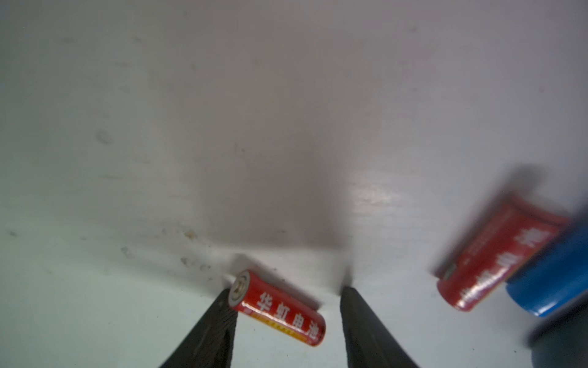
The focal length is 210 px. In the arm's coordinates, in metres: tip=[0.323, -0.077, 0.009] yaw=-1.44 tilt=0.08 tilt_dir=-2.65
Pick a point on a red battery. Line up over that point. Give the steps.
Red battery: at (279, 309)
Where the gripper would land: (291, 297)
Gap right in the image ≈ -0.005 m
Gap up in the image ≈ 0.006 m (measured parallel to the ground, though from here the point appears below the landing spot)
Image right, in the arm's axes = (cos(yaw), sin(yaw)) = (cos(-1.44), sin(-1.44)) = (0.130, -0.991)
Image up, in the arm's axes = (-sin(yaw), cos(yaw)) = (0.991, 0.130)
Move = gap right × image right + gap up × image up = -0.005 × (0.130, -0.991) + 0.006 × (0.991, 0.130) = (0.005, 0.006) m
Goal = tip + move = (0.323, -0.077) + (0.005, 0.006) = (0.328, -0.071) m
Distance to move = √(0.005² + 0.006²) = 0.008 m
Lined up already (within 0.02 m)? 0.008 < 0.02, so yes
